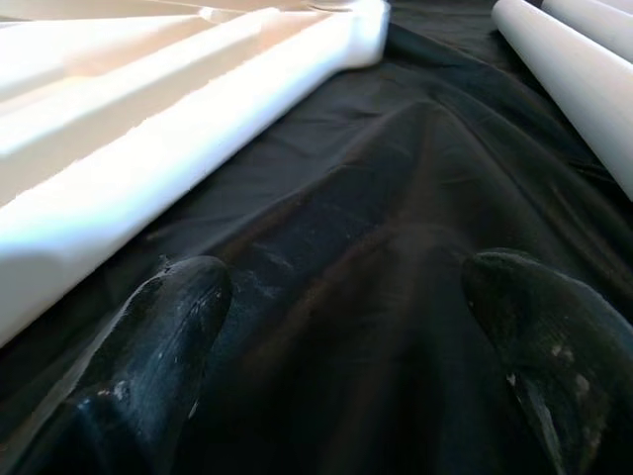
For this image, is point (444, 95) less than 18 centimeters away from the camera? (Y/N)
N
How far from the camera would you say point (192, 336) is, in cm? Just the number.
7.1
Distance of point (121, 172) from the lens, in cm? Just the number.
12.7
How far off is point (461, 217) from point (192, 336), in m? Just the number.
0.116
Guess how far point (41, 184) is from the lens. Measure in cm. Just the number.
11.2
